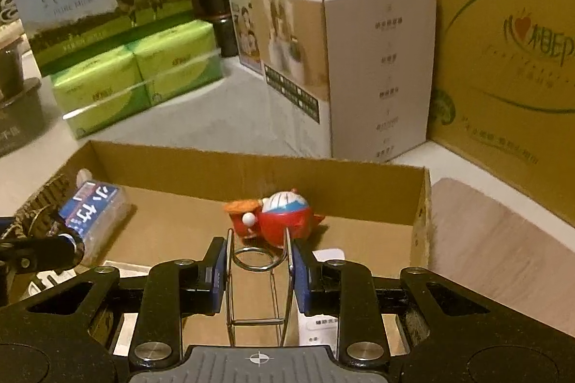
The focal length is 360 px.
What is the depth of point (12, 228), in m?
0.185
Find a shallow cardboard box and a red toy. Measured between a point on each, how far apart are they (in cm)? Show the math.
Shallow cardboard box: at (376, 208), depth ≈ 28.9 cm
Red toy: at (265, 217), depth ≈ 27.2 cm
Offset in the image plane ≈ 9.2 cm
Depth offset = 28.9 - 27.2 = 1.7 cm
Distance = √(offset in the image plane² + depth offset²) = √(9.2² + 1.7²) = 9.4 cm
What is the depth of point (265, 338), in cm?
23.1
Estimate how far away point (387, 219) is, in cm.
29.2
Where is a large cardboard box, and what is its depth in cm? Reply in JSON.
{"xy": [346, 36], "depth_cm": 26.5}
